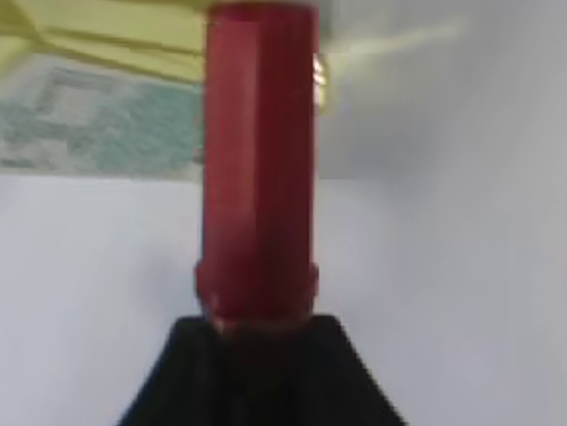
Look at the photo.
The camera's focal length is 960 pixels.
Query: i need the depth for the glue at <258, 160>
Result: 0.101 m
Query: How far is pixel <341, 219> from where the picture was taken?
Result: 0.323 m
Query: Distance from camera to pixel <195, 219> minus distance to pixel <268, 152>: what is it?
Result: 0.271 m
Query: Which of pixel <495, 247> and pixel <36, 229> is at the greater distance from the camera?
Result: pixel <36, 229>
Query: Where along the depth axis is pixel <168, 219>, counting from the camera?
Result: 0.383 m
Query: Give the 3D distance separating pixel <341, 219> and pixel <268, 152>.
Result: 0.224 m
